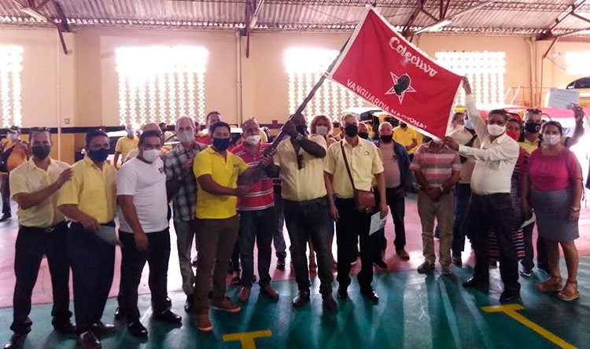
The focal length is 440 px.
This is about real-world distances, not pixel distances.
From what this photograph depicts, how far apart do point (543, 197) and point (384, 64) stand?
201 cm

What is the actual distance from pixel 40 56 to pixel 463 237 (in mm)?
13704

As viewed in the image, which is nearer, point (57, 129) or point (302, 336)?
point (302, 336)

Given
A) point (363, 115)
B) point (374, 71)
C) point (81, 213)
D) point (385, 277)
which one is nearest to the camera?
point (81, 213)

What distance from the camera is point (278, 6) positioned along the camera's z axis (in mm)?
13625

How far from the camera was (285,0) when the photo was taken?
13.3 meters

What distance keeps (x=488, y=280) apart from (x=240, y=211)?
2627 mm

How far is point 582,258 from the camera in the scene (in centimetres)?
534

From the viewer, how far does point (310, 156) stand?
3.91 m

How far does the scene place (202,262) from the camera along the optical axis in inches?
140

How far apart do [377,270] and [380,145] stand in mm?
1584

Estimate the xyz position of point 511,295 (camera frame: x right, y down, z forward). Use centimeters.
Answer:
(200, 112, 407)

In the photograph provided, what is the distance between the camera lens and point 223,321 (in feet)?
12.3

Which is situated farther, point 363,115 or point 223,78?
point 223,78

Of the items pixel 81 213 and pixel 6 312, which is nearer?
pixel 81 213

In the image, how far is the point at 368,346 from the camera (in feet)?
10.7

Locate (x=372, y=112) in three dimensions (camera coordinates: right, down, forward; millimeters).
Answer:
(2135, -1723, 12125)

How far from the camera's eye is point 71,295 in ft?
14.1

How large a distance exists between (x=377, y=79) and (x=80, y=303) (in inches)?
115

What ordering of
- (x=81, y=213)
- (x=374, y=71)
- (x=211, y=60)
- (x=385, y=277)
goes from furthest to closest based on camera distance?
(x=211, y=60)
(x=385, y=277)
(x=374, y=71)
(x=81, y=213)

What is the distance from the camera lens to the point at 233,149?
4277 millimetres

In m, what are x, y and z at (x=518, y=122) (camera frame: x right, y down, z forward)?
(2.49, -0.58, 4.91)

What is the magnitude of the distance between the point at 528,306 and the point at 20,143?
27.2 ft
